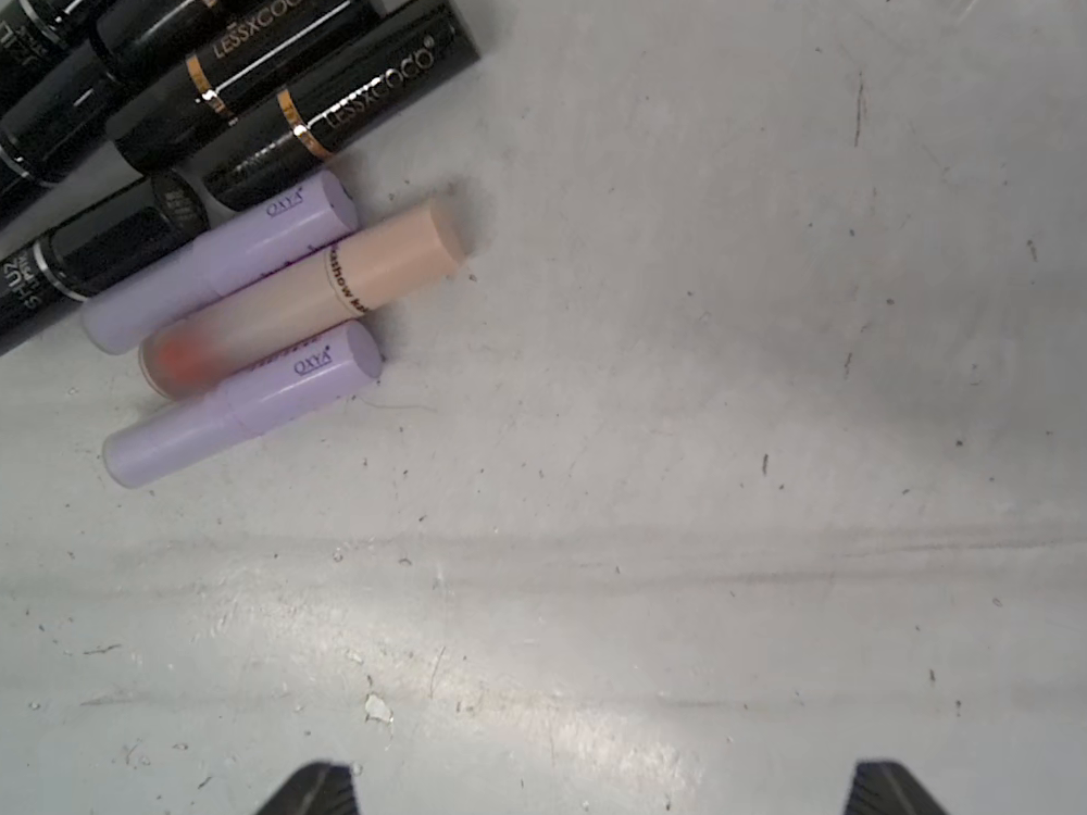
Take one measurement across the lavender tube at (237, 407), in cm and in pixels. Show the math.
True size ≈ 8.5 cm
Edge pixels: (105, 466), (376, 346)
Apparent size = √((376 - 105)² + (466 - 346)²) = 296 px
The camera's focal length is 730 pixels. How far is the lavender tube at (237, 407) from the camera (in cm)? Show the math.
Depth = focal length · true size / apparent size = 730 · 8.5 / 296 = 21.0 cm
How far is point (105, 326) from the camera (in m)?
0.208
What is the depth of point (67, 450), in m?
0.226
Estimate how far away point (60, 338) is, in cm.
22.5
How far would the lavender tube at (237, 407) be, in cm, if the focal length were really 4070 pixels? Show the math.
Depth = focal length · true size / apparent size = 4070 · 8.5 / 296 = 116.9 cm
